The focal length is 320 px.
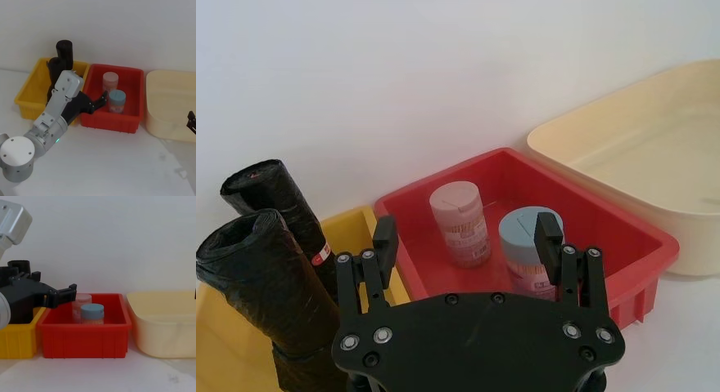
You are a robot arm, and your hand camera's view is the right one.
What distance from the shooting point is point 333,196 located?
34.8 cm

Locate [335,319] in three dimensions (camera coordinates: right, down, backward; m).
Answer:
(-0.086, 0.087, -0.227)

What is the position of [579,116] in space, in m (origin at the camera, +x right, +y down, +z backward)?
(0.172, -0.114, -0.451)

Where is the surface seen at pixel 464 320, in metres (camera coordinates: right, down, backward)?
(0.002, 0.042, -0.109)

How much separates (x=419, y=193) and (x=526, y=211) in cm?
15.4

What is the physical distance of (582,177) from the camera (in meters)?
0.314

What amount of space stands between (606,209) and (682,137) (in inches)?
11.91

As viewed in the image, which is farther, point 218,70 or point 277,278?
point 218,70

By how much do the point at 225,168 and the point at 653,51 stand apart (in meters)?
0.574

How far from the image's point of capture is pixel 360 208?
0.366 meters

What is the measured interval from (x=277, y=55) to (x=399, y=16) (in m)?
0.121

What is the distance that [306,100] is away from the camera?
30.6 cm

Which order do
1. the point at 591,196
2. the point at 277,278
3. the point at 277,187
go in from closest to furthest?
the point at 277,278, the point at 277,187, the point at 591,196

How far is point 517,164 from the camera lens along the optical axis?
391 millimetres

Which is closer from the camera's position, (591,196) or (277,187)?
(277,187)

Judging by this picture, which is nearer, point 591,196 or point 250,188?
point 250,188

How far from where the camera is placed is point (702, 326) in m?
0.249

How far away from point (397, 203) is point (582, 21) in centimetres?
33.1

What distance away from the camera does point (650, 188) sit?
396 millimetres

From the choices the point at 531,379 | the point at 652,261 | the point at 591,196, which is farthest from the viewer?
the point at 591,196

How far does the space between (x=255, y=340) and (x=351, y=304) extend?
269mm

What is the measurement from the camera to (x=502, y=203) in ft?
1.415

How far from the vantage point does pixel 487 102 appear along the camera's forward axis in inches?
15.66
